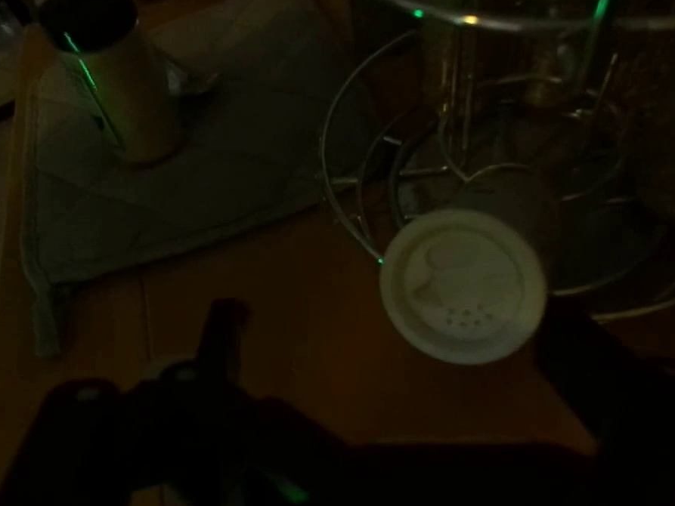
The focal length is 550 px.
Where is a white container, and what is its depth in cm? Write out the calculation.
Pixel: (466, 257)
Endpoints: (437, 211), (530, 336)
Size in pixels = √((530 - 437)² + (336 - 211)²) = 156 px
Real size ≈ 3.3 cm
Depth = focal length × real size / size in pixels = 550 × 3.3 / 156 = 11.6 cm
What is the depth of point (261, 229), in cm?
27.9
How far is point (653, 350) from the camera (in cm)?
20.6
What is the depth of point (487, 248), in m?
0.120
